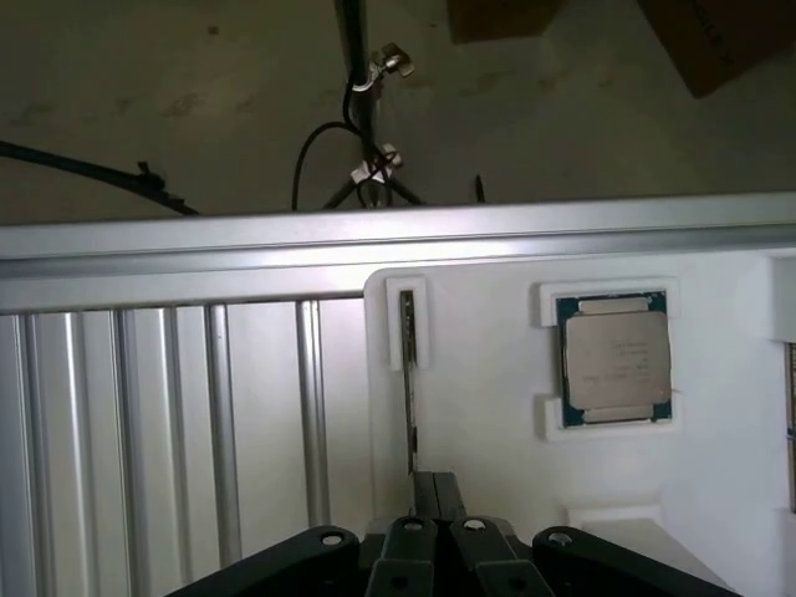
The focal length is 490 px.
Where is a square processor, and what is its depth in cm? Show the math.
Pixel: (615, 336)
Edges: (611, 296), (619, 420)
Apparent size = sqrt((619 - 611)^2 + (420 - 296)^2) = 124 px
True size ≈ 5.1 cm
Depth = focal length * true size / apparent size = 490 * 5.1 / 124 = 20.2 cm
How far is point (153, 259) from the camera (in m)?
0.210
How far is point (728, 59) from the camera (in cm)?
97.1
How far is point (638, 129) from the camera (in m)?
1.075
